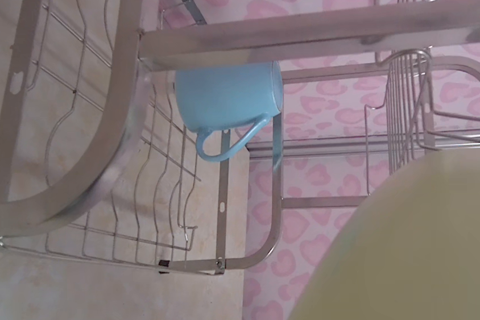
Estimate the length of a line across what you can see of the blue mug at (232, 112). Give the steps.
Actual size ≈ 10.9 cm
Opposite edges: (181, 117), (281, 109)
Apparent size = sqrt((281 - 181)^2 + (117 - 109)^2) = 100 px
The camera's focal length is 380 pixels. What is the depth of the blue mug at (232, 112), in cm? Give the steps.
Depth = focal length * actual size / apparent size = 380 * 10.9 / 100 = 41.4 cm
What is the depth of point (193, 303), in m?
0.561
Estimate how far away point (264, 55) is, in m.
0.155
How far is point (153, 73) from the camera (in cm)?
16.8
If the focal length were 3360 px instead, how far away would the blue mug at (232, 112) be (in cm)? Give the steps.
Depth = focal length * actual size / apparent size = 3360 * 10.9 / 100 = 366.2 cm
